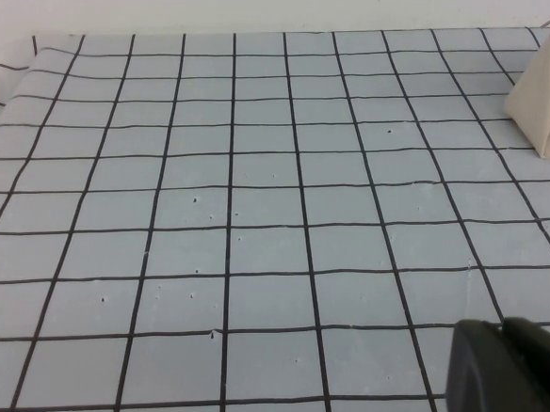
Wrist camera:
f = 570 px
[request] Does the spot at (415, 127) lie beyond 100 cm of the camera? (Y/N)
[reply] N
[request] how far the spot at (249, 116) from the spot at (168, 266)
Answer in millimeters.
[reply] Roughly 184 mm.
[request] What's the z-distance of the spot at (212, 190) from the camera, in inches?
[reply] That's 16.3 in.
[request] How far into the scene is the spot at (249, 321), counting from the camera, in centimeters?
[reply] Somewhere near 32.3 cm.
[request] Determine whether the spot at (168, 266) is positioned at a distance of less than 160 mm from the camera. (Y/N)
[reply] N
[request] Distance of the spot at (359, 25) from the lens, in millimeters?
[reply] 613 mm or so.
